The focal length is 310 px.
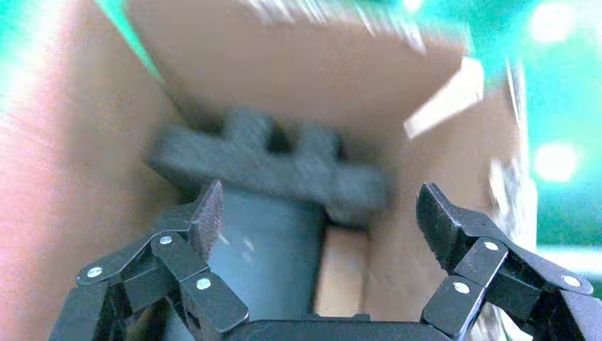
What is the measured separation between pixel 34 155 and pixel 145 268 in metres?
0.162

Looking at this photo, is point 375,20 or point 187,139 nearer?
point 375,20

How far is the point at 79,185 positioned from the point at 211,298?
0.217 metres

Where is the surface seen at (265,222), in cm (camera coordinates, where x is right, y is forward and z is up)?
(-4.6, 37.9, -5.9)

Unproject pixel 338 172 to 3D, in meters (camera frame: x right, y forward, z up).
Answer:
(0.033, 0.288, 0.001)

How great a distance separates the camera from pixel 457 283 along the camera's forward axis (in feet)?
0.276

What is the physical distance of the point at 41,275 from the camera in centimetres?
22.0

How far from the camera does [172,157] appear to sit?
0.287 metres

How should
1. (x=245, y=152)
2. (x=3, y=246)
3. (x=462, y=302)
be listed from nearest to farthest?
(x=462, y=302) < (x=3, y=246) < (x=245, y=152)

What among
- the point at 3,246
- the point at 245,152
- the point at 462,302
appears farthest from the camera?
the point at 245,152

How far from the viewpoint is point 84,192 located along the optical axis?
243 millimetres

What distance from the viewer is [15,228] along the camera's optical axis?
0.637 feet

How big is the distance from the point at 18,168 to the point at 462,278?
243mm

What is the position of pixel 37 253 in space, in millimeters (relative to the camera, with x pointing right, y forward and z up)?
(-185, 214, -56)

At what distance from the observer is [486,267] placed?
0.091 m

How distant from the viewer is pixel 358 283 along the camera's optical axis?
0.347 metres

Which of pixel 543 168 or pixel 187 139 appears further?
pixel 543 168

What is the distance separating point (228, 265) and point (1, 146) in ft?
0.814

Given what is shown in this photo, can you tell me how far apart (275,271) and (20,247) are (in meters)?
0.242

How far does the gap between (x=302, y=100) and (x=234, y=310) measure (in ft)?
0.740

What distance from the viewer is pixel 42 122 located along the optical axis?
19.5 cm

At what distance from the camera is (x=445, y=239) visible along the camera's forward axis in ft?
0.393
